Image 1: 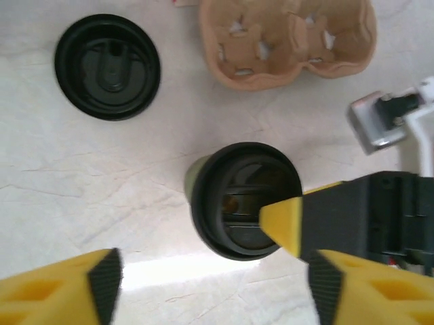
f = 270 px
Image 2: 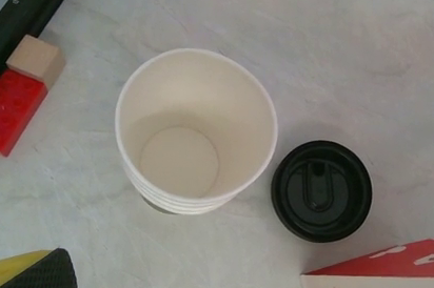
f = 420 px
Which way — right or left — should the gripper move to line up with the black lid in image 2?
right
